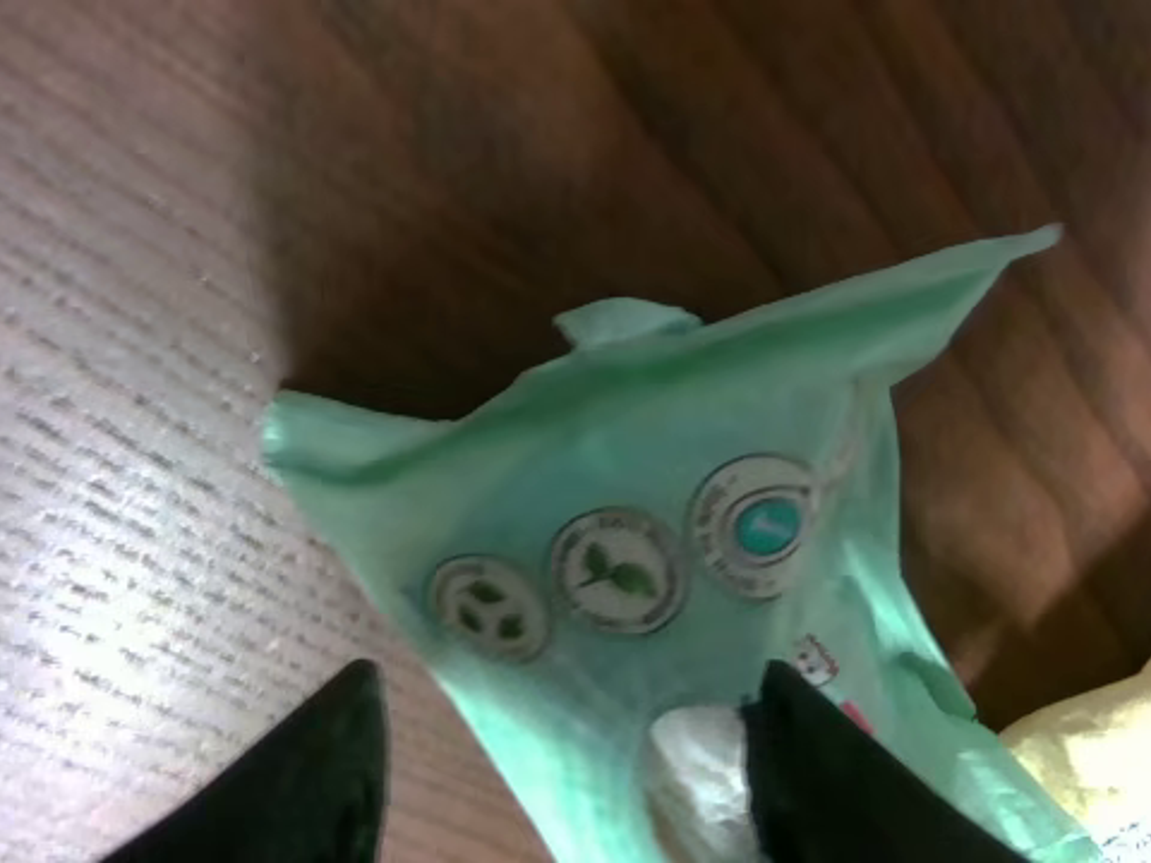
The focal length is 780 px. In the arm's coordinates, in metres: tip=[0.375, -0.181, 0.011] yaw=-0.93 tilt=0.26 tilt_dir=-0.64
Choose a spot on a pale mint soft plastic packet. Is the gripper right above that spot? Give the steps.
Pale mint soft plastic packet: pixel (612, 540)
Where the gripper would land: (549, 707)
Offset right in the picture ≈ 0.005 m
Offset up in the picture ≈ 0.026 m
Picture right, in the arm's axes = (cos(yaw), sin(yaw)) = (cos(-0.93), sin(-0.93)) = (0.598, -0.802)
Picture up, in the arm's axes = (-sin(yaw), cos(yaw)) = (0.802, 0.598)
Move = offset right × picture right + offset up × picture up = 0.005 × (0.598, -0.802) + 0.026 × (0.802, 0.598) = (0.024, 0.012) m
New position = tip + move = (0.375, -0.181) + (0.024, 0.012) = (0.399, -0.169) m
Length of the move = √(0.024² + 0.012²) = 0.027 m
Lined up (within 0.02 m)? 0.027 ≥ 0.02, so no
